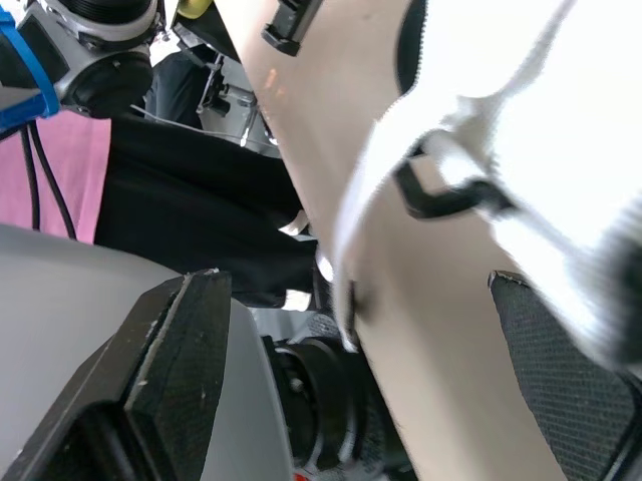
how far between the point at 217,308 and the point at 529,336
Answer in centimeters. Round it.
approximately 7 cm
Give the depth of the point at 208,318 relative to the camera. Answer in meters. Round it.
approximately 0.08 m
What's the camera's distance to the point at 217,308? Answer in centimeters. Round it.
approximately 9 cm
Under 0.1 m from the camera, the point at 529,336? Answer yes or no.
yes
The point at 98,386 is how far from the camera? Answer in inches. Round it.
approximately 2 in
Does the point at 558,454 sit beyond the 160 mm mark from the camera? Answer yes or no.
no
